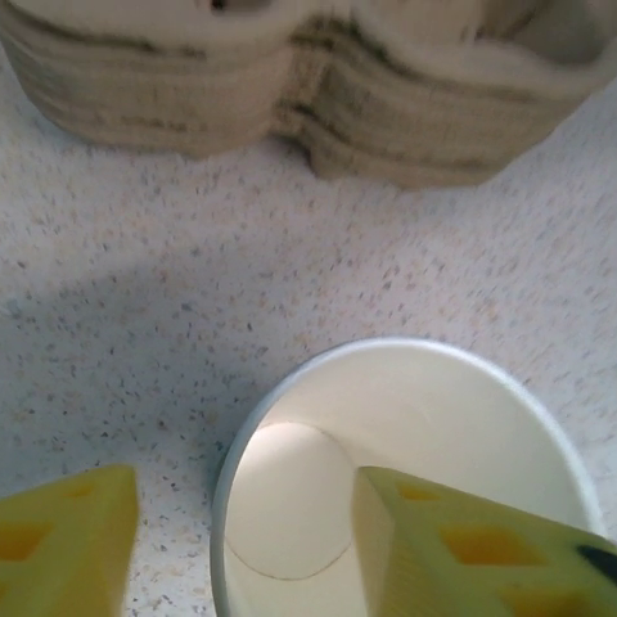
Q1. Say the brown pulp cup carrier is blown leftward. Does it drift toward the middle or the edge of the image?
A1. The middle.

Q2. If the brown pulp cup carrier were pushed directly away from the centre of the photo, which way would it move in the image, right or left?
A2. Right.

